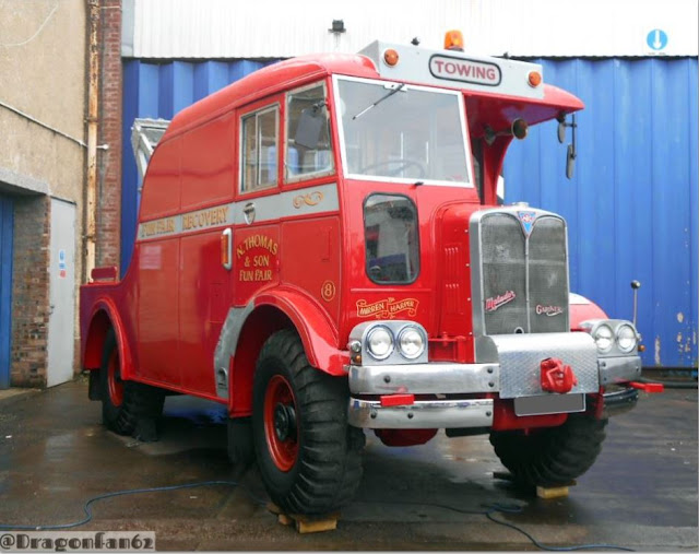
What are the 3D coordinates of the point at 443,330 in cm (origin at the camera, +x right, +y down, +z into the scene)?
(63, 36, 500)

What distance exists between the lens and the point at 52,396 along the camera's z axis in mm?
10359

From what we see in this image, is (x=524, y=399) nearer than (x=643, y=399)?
Yes

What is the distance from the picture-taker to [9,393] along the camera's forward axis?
10.3 m

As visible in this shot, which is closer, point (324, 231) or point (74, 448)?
point (324, 231)

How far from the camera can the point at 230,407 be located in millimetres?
5531

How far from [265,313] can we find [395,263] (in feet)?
3.43

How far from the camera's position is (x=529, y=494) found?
5801 millimetres

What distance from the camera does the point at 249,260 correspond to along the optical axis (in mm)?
5633

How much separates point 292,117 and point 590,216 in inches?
324

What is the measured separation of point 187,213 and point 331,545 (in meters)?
3.25

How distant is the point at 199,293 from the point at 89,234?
21.3 ft

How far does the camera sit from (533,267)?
502 cm

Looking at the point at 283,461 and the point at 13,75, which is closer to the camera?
the point at 283,461

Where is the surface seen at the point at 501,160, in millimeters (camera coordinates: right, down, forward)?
(1251, -959, 6180)

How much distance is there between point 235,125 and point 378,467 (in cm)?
319

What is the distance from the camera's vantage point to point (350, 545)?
4.61 m

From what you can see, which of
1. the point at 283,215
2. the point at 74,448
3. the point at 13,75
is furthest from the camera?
the point at 13,75

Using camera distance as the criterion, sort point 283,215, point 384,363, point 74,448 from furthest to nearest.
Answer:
point 74,448
point 283,215
point 384,363

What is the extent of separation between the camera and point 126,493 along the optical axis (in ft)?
18.7

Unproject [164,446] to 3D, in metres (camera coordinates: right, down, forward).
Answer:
(-1.84, 1.69, 7.50)

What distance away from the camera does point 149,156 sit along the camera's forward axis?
8.18m

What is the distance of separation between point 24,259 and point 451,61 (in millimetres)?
7911
